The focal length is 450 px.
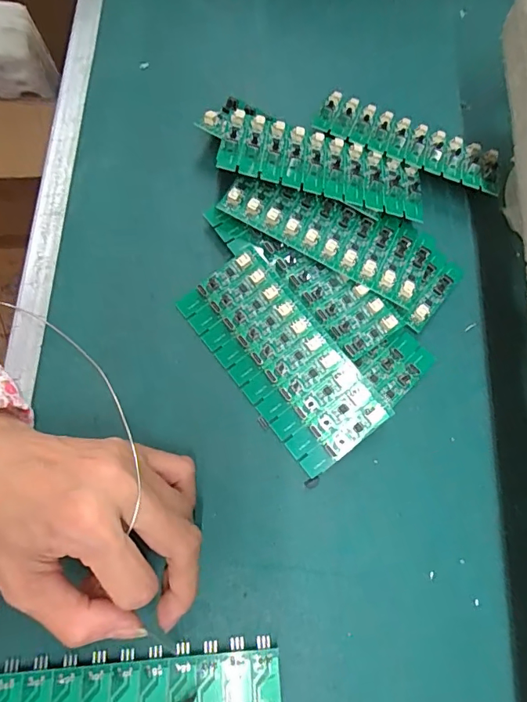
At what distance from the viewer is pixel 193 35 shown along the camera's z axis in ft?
1.25

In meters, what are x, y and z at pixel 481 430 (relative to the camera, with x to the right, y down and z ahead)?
(0.138, 0.050, 0.286)

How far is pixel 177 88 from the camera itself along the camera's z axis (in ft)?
1.15

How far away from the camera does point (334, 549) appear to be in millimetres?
257

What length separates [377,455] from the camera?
0.27 meters

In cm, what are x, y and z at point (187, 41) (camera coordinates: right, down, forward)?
(-6.4, -25.9, 38.0)

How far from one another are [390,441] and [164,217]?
0.21m

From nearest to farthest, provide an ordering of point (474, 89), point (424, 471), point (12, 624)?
point (12, 624) → point (424, 471) → point (474, 89)

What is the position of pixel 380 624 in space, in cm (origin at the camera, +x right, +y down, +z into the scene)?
(6.4, 15.0, 24.7)

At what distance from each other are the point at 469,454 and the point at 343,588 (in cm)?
11.1

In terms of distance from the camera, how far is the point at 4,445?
21.2cm

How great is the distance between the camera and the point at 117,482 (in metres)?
0.20

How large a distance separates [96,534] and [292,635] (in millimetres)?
127

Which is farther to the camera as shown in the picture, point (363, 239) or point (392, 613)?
point (363, 239)

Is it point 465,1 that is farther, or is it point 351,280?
point 465,1

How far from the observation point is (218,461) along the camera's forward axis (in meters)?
0.26

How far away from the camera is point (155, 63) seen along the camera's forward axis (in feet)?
1.17

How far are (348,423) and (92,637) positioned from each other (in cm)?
16.6

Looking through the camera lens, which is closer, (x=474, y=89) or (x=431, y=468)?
(x=431, y=468)

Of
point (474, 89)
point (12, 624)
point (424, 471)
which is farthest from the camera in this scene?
point (474, 89)

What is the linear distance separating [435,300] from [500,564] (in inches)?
6.53

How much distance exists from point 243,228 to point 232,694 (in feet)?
0.86

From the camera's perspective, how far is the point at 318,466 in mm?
266
